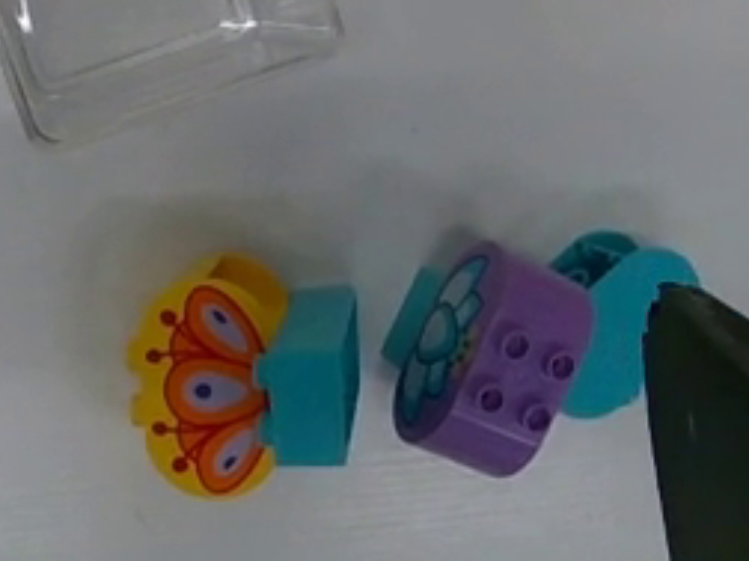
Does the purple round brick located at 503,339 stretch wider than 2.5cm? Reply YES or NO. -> YES
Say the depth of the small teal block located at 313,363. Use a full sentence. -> Seen from the camera, the small teal block located at 313,363 lies at a depth of 30.0cm.
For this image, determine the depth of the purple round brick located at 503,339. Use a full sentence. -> The purple round brick located at 503,339 appears at a camera distance of 32.0cm.
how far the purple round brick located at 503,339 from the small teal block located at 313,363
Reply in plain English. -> Straight-line distance, the purple round brick located at 503,339 to the small teal block located at 313,363: 5.5cm.
